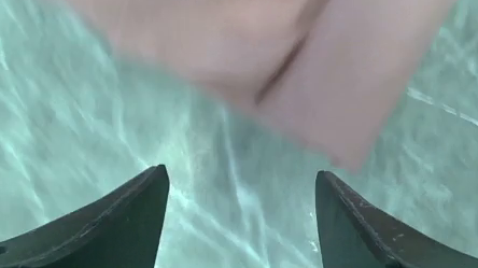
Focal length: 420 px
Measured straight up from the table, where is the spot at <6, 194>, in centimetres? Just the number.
0.0
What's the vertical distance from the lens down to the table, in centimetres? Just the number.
28.4
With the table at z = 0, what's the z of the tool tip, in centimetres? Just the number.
13.5
